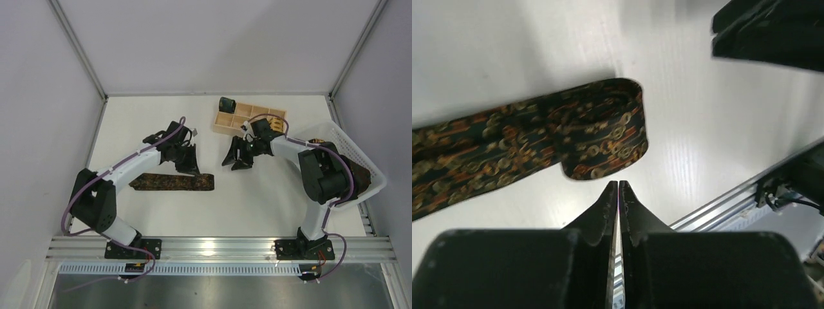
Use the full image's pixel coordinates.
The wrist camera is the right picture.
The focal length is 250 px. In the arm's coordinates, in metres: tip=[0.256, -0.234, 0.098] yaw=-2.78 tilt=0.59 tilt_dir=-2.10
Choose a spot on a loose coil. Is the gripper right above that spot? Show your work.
Loose coil: pixel (600, 136)
Where the gripper would land: (593, 159)
Gap right in the image ≈ 0.005 m
Gap up in the image ≈ 0.016 m
Image right, in the arm's axes = (cos(yaw), sin(yaw)) = (cos(-2.78), sin(-2.78)) = (-0.935, -0.354)
Image up, in the arm's axes = (-sin(yaw), cos(yaw)) = (0.354, -0.935)
Move = gap right × image right + gap up × image up = 0.005 × (-0.935, -0.354) + 0.016 × (0.354, -0.935) = (0.001, -0.017) m
New position = tip + move = (0.256, -0.234) + (0.001, -0.017) = (0.257, -0.251) m
Length of the move = √(0.001² + (-0.017)²) = 0.017 m
Lined up (within 0.02 m)? 0.017 < 0.02, so yes
